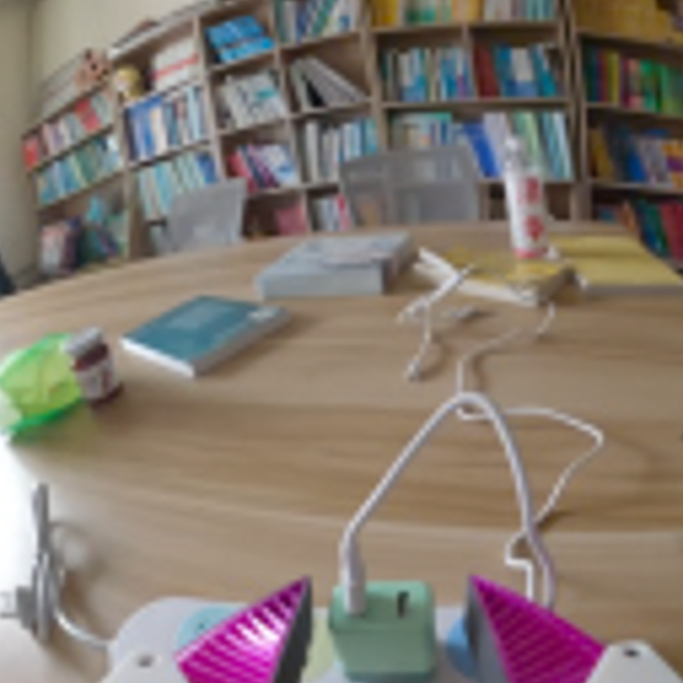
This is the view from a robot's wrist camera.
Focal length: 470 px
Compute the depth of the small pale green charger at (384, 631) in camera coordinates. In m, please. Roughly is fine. 0.15 m
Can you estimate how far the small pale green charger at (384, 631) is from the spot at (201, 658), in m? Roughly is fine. 0.09 m
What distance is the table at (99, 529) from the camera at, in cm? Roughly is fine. 33 cm
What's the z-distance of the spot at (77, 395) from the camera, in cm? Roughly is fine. 55 cm
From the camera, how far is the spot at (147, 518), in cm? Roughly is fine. 34 cm
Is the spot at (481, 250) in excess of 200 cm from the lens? no
